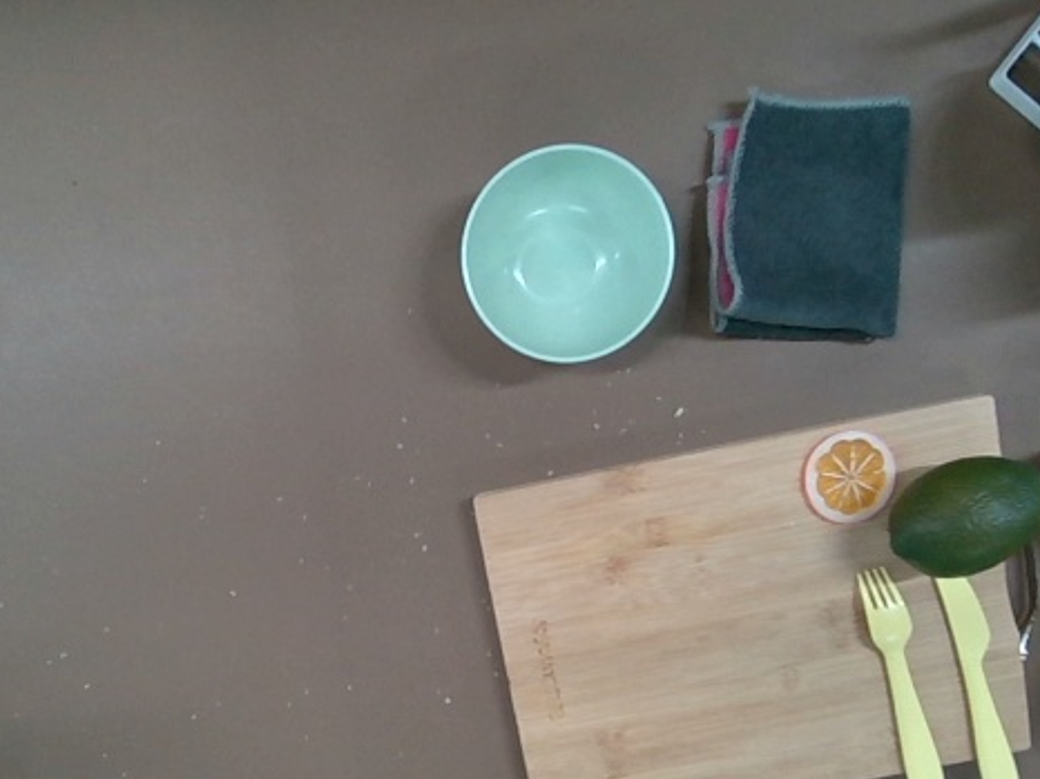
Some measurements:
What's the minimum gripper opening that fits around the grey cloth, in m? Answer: About 0.117 m
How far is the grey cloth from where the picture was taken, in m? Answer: About 0.517 m
